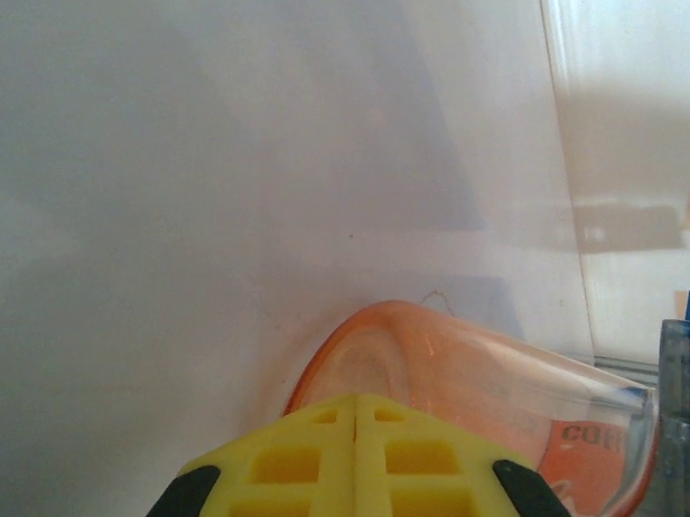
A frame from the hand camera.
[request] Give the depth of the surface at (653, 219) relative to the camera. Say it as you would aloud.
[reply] five hundred five millimetres
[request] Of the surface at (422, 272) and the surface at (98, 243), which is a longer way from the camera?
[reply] the surface at (422, 272)
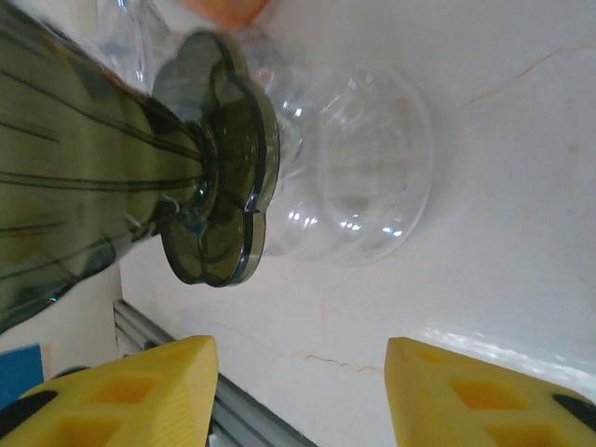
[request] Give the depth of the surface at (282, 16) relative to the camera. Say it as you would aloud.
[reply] two hundred forty-five millimetres
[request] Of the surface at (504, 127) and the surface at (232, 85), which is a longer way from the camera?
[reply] the surface at (504, 127)
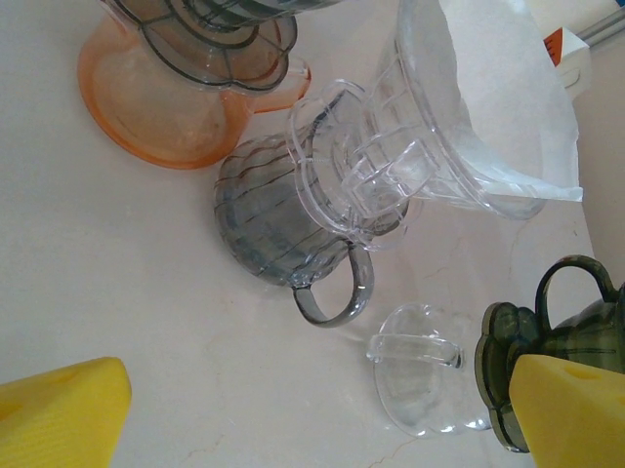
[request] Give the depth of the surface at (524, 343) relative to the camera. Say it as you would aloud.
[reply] two hundred thirty-nine millimetres
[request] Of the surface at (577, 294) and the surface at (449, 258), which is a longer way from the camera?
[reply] the surface at (577, 294)
